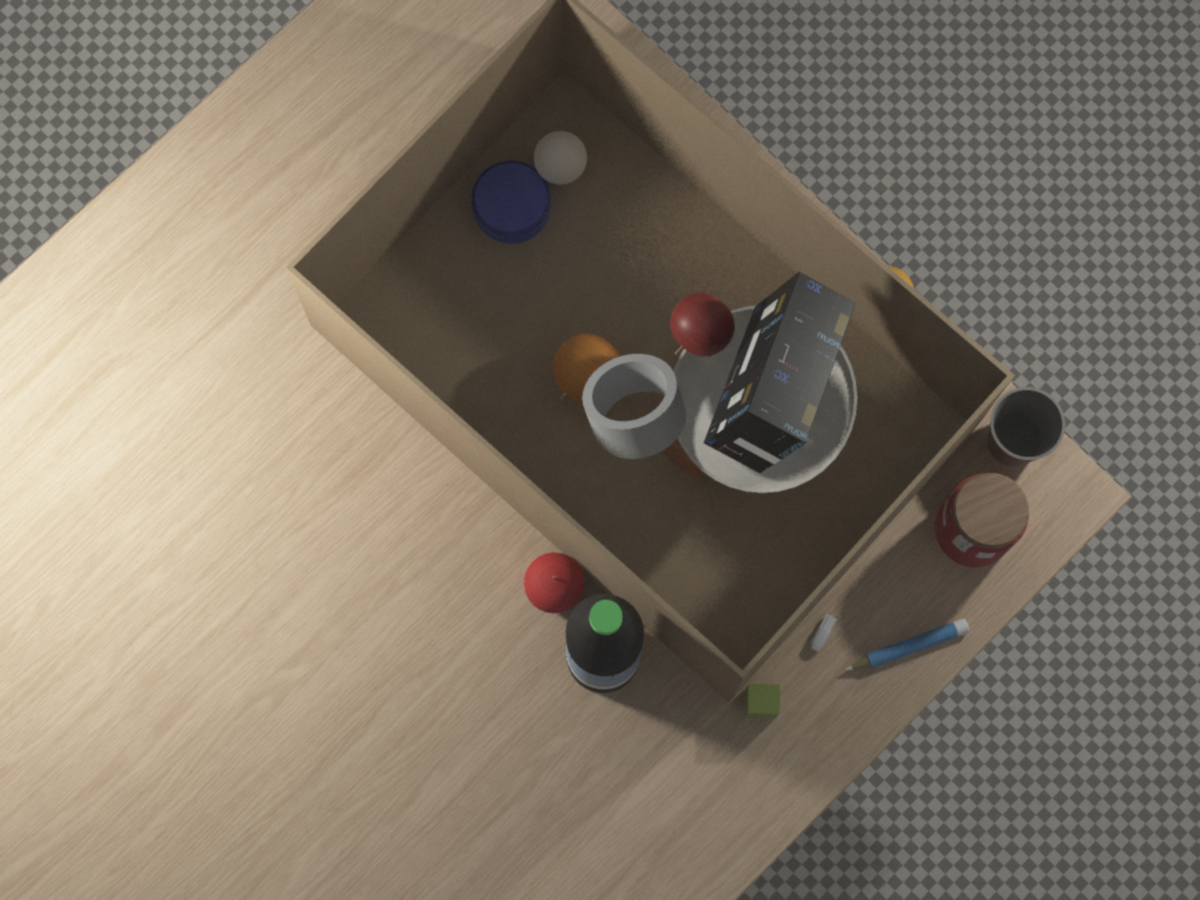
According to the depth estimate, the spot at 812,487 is 2.51 m from the camera.
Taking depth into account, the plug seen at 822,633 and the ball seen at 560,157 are 0.57 m apart.
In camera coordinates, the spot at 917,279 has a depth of 3.26 m.
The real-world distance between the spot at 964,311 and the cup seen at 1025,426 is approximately 0.74 m.
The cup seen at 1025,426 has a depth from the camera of 2.52 m.
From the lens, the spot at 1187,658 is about 3.15 m away.
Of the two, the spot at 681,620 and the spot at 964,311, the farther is the spot at 964,311.
